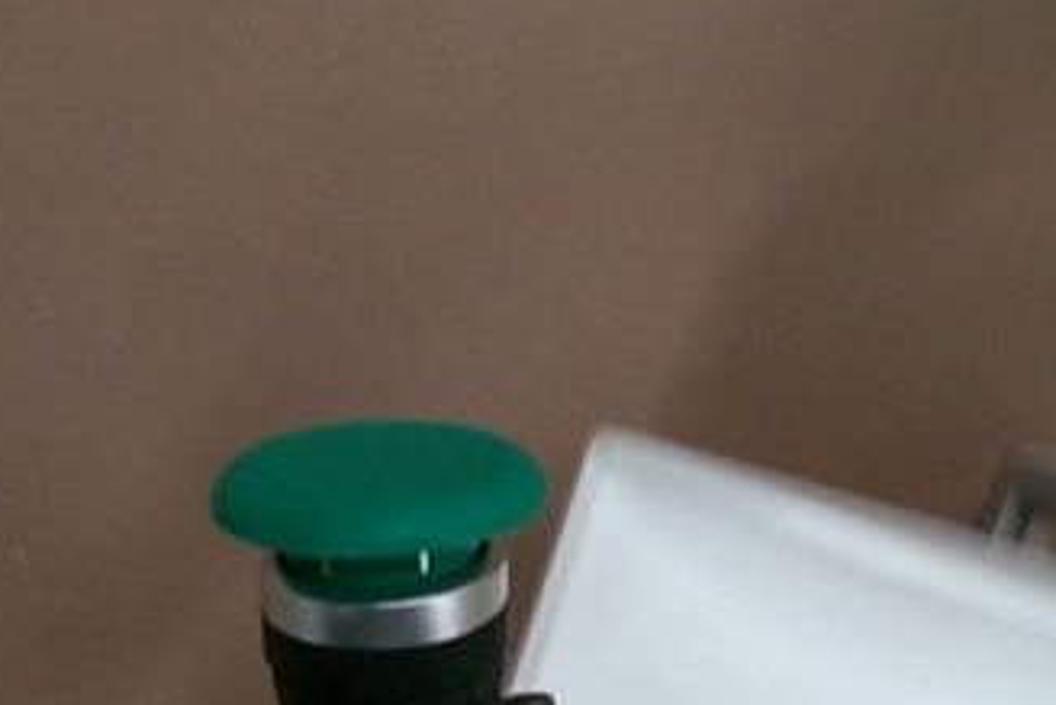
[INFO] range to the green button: 5 inches
